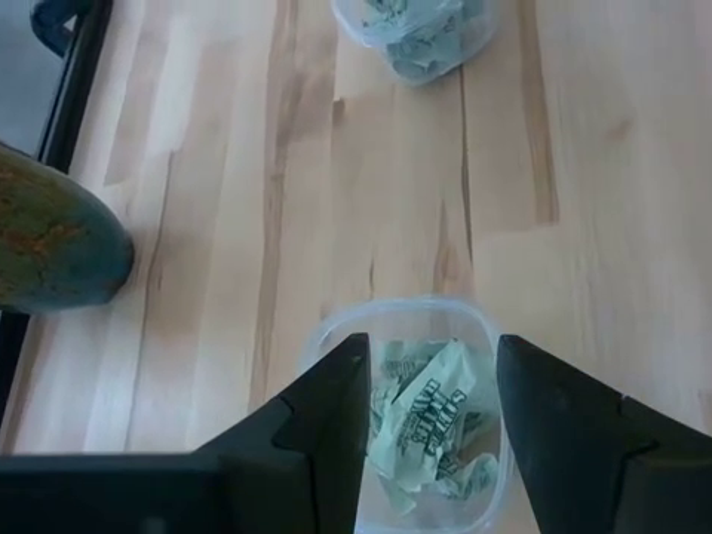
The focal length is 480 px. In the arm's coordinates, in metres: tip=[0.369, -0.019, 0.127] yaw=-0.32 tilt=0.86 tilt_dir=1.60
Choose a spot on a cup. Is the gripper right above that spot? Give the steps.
Cup: at (22, 246)
Going straight down, the gripper lands at: (516, 422)
Gap right in the image ~ -0.246 m
Gap up in the image ~ 0.097 m
Image right, in the arm's axes = (cos(yaw), sin(yaw)) = (cos(-0.32), sin(-0.32)) = (0.949, -0.315)
Image up, in the arm's axes = (-sin(yaw), cos(yaw)) = (0.315, 0.949)
Move = gap right * image right + gap up * image up = -0.246 * (0.949, -0.315) + 0.097 * (0.315, 0.949) = (-0.203, 0.170) m
Goal = tip + move = (0.369, -0.019) + (-0.203, 0.170) = (0.166, 0.151) m
Length of the move = sqrt((-0.203)**2 + 0.170**2) = 0.265 m
Lined up (within 0.02 m)? 0.265 >= 0.02, so no
